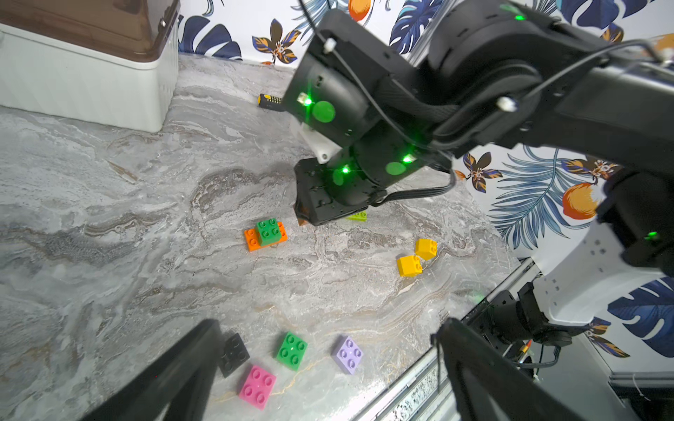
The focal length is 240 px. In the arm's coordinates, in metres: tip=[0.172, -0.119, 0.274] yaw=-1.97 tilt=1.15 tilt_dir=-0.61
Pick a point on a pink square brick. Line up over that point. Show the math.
Pink square brick: pixel (258, 386)
Where the gripper would land: (243, 368)
Offset right in the image ≈ 0.019 m
Offset up in the image ≈ -0.017 m
Image right, in the arm's axes = (cos(yaw), sin(yaw)) = (cos(-1.97), sin(-1.97)) = (-0.389, -0.921)
Image up, in the arm's axes = (-sin(yaw), cos(yaw)) = (0.921, -0.389)
Move = offset right · image right + offset up · image up = 0.019 · (-0.389, -0.921) + (-0.017) · (0.921, -0.389) = (-0.023, -0.011) m
New position = tip + move = (0.172, -0.119) + (-0.023, -0.011) = (0.149, -0.130) m
Distance to move = √((-0.023)² + (-0.011)²) = 0.025 m
Lined up before the move (within 0.02 m)? 0.025 ≥ 0.02, so no
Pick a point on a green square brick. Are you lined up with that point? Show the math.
Green square brick: pixel (291, 353)
Where the gripper would land: (243, 368)
Offset right in the image ≈ 0.055 m
Offset up in the image ≈ 0.016 m
Image right, in the arm's axes = (cos(yaw), sin(yaw)) = (cos(-1.97), sin(-1.97)) = (-0.389, -0.921)
Image up, in the arm's axes = (-sin(yaw), cos(yaw)) = (0.921, -0.389)
Move = offset right · image right + offset up · image up = 0.055 · (-0.389, -0.921) + 0.016 · (0.921, -0.389) = (-0.007, -0.057) m
New position = tip + move = (0.172, -0.119) + (-0.007, -0.057) = (0.165, -0.176) m
Distance to move = √((-0.007)² + (-0.057)²) = 0.057 m
Lined up (within 0.02 m)? 0.057 ≥ 0.02, so no
